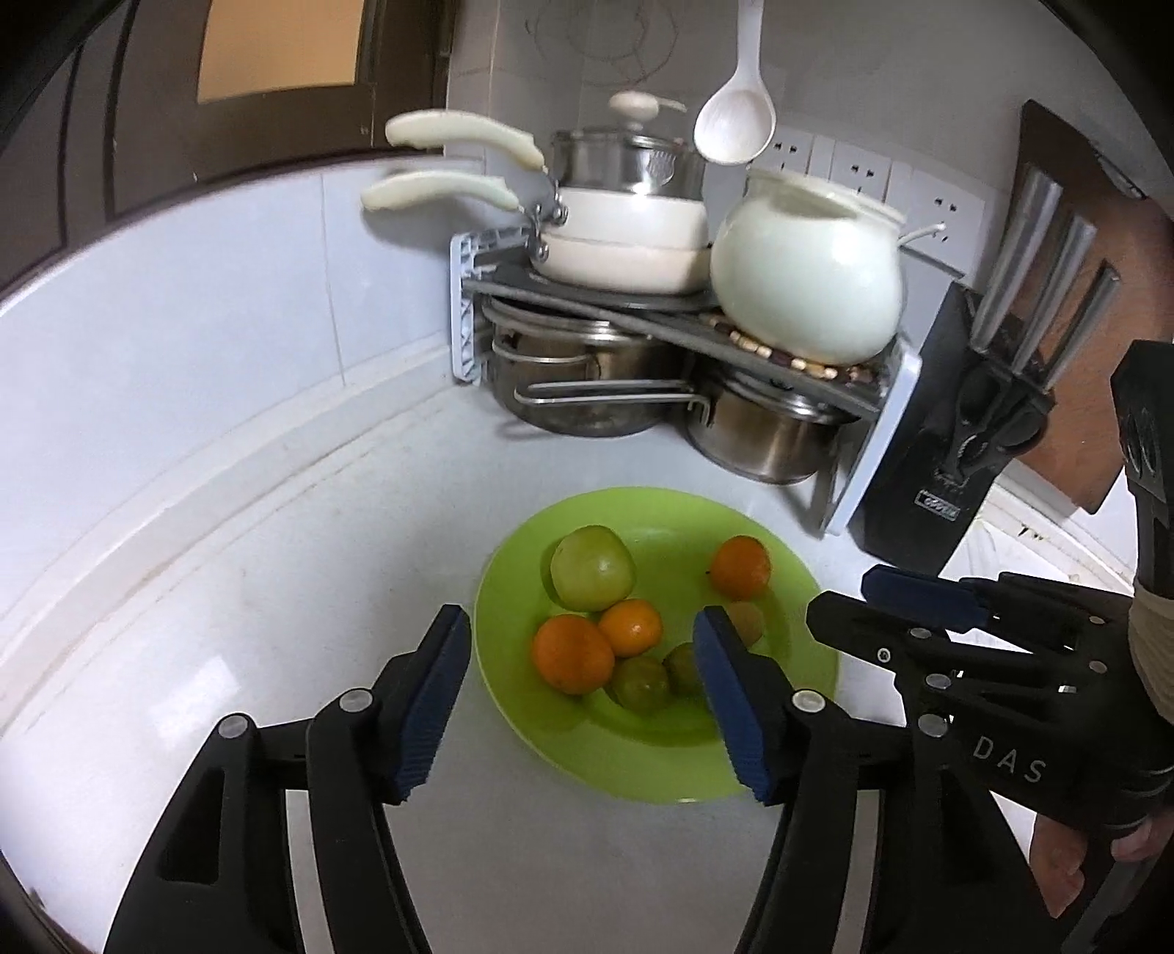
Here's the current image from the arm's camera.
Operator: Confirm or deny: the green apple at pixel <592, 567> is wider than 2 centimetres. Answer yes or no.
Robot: Yes
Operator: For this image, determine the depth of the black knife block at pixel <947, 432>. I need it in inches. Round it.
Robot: ~10 inches
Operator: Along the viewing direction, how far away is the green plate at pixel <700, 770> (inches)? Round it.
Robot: ~7 inches
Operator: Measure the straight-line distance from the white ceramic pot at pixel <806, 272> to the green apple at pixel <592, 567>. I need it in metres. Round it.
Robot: ~0.23 metres
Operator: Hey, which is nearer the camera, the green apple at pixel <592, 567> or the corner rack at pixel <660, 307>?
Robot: The green apple
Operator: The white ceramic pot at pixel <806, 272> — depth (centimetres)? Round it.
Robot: ~23 centimetres
